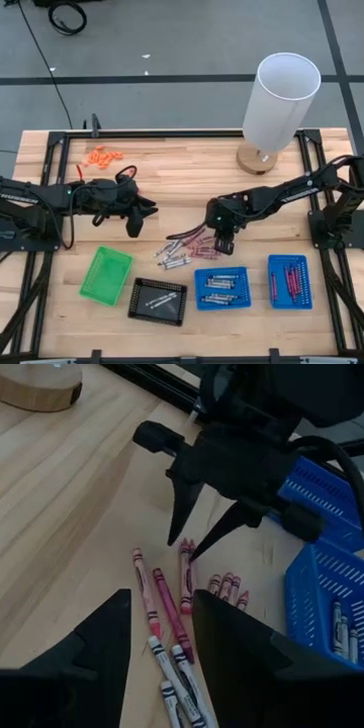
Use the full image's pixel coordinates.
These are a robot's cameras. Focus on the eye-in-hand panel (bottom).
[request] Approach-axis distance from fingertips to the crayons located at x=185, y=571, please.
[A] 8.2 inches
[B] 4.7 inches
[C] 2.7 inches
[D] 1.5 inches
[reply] [A] 8.2 inches
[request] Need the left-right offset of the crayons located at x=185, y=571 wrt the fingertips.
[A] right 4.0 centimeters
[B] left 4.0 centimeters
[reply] [A] right 4.0 centimeters
